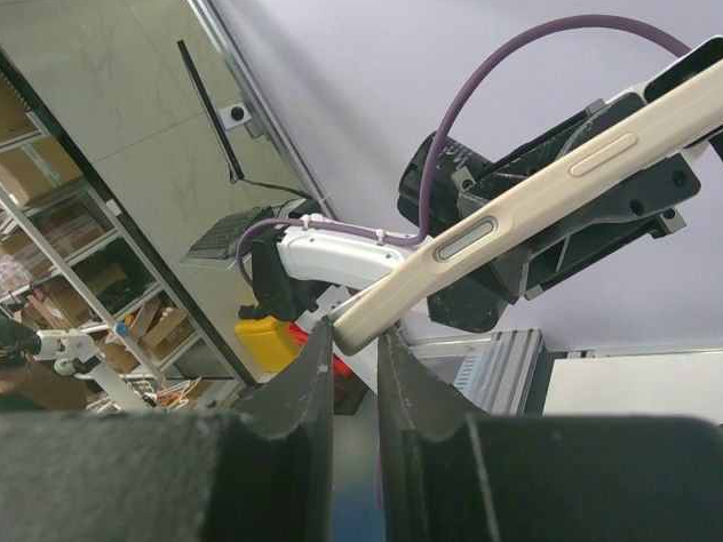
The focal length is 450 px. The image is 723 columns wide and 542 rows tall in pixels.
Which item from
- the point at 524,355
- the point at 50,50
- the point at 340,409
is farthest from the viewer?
the point at 50,50

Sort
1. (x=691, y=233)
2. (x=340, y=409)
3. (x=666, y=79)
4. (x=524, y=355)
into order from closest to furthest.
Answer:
(x=666, y=79), (x=691, y=233), (x=524, y=355), (x=340, y=409)

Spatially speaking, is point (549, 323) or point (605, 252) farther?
point (549, 323)

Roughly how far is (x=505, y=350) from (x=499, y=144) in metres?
0.362

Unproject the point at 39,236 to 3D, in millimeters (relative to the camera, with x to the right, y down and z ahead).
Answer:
(-1585, -172, 2186)

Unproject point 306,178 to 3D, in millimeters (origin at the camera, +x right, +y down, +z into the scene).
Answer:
(-101, -168, 819)

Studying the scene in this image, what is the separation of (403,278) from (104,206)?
8.680ft

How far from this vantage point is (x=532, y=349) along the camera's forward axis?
2.474 ft

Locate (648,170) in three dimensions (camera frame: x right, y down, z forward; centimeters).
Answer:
(13.1, -4.6, 20.3)

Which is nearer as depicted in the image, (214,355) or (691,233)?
(691,233)

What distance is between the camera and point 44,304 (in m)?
2.600

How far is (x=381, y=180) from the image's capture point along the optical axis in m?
0.760

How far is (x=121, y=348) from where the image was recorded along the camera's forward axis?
249.9 centimetres

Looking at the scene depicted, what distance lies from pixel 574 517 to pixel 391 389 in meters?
0.061

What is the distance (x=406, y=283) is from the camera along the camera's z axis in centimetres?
12.6

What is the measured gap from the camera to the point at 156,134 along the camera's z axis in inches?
99.35

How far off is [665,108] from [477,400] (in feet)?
2.183

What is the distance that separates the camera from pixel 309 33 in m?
0.676

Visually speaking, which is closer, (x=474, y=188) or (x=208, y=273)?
(x=474, y=188)

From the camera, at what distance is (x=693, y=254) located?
0.606 meters

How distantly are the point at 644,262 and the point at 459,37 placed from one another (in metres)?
0.414

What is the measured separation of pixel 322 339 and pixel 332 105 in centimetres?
67.0

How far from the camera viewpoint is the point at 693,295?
2.090 feet
